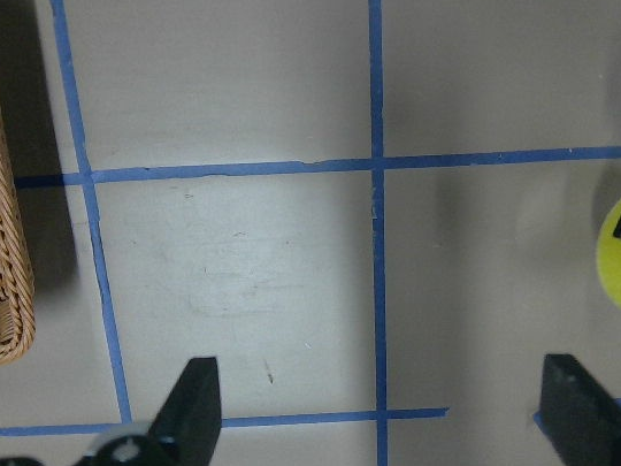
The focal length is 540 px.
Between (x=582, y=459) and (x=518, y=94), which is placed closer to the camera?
(x=582, y=459)

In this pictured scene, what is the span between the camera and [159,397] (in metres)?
0.490

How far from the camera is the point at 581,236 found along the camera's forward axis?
1.451 feet

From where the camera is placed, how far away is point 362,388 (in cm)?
48.4

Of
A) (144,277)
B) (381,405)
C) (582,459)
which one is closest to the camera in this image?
(582,459)

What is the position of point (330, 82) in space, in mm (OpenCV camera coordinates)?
(16, -116, 413)

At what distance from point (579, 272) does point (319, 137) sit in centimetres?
25.0

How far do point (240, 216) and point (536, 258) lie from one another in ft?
0.824

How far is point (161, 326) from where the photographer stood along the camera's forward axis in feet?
1.544

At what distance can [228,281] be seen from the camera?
0.458m

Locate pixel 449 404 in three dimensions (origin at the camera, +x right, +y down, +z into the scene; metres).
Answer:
(0.127, 0.158, 0.487)

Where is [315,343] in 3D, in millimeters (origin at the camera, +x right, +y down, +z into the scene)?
(5, 97, 473)

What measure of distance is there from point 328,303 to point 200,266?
11.2 cm

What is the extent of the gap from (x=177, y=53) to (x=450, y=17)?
0.206 m

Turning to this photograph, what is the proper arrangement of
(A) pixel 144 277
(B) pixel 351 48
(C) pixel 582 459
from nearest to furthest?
(C) pixel 582 459 < (B) pixel 351 48 < (A) pixel 144 277

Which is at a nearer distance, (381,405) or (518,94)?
(518,94)

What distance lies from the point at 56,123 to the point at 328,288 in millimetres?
250

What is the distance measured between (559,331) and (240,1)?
0.380m

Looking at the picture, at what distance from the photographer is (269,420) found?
49.4cm

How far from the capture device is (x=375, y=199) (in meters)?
0.437

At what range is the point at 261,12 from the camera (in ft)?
1.316

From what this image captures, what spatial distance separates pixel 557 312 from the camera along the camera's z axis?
1.510 feet

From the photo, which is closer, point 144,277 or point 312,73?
point 312,73
